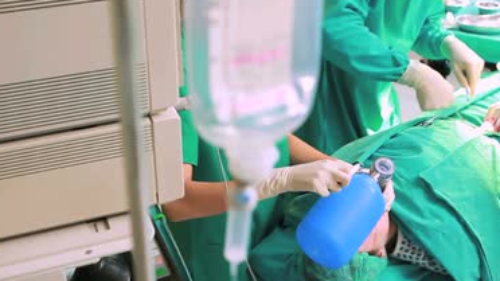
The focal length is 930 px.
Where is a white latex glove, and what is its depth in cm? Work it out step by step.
Pixel: (308, 178)
Edges: (257, 187), (358, 168)
Size in the image = sqrt((358 - 257)^2 + (187 - 168)^2) = 103 px
Real size: about 20.4 cm
Depth = focal length * real size / size in the image = 930 * 20.4 / 103 = 184.2 cm
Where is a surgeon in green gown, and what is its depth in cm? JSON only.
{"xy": [394, 20], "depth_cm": 252.3}
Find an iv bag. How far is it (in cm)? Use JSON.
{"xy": [254, 12], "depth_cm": 111.3}
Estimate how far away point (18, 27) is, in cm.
142.7
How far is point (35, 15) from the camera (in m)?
1.430
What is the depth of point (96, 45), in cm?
146.6
